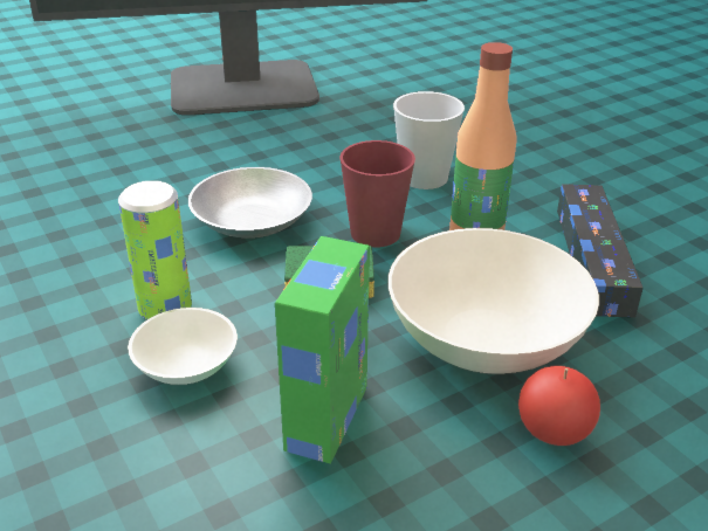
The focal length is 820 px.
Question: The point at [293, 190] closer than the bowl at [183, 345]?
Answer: no

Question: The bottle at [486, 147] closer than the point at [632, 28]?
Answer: yes

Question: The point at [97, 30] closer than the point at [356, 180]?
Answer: no

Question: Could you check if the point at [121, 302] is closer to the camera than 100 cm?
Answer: yes

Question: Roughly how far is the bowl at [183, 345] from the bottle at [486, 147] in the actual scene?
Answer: around 35.2 cm

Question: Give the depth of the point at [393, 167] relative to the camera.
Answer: around 92.5 cm

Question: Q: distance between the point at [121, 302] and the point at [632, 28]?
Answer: around 111.8 cm

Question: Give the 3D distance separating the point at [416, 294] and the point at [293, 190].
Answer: around 24.8 cm

